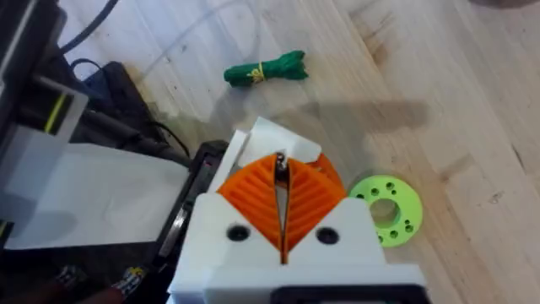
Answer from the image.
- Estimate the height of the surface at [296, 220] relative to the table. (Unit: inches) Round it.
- approx. 12 in
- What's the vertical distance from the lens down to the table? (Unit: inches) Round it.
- approx. 16 in
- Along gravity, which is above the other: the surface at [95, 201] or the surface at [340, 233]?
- the surface at [340, 233]
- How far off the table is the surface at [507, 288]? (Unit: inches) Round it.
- approx. 0 in
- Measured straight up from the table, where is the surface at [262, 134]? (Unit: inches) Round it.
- approx. 7 in
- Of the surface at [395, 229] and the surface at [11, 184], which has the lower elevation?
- the surface at [395, 229]
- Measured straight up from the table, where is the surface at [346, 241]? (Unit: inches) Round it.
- approx. 12 in
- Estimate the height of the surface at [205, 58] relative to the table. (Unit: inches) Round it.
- approx. 0 in
